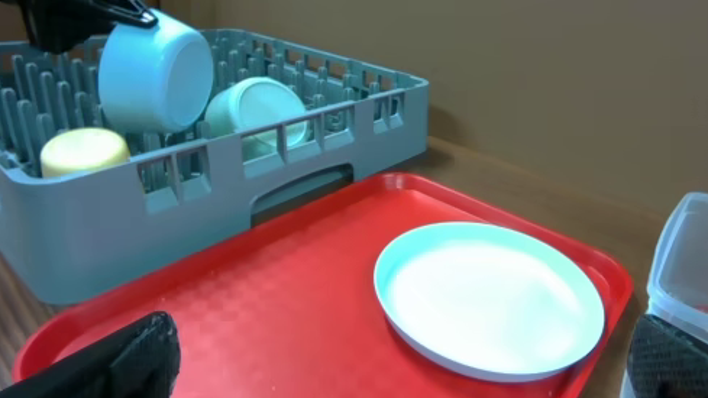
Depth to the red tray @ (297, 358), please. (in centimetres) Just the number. 32.2
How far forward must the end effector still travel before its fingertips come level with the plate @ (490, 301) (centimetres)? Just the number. 23.5
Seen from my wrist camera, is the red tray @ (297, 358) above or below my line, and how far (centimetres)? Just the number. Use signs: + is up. -18.4
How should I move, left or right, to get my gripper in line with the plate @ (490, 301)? right
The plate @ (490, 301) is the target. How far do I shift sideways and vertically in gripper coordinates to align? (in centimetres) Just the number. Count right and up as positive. (7.0, -19.5)
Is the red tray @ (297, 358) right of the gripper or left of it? left
